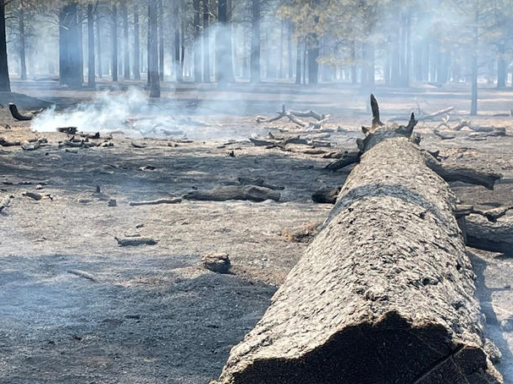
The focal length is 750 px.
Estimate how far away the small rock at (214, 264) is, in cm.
631.2
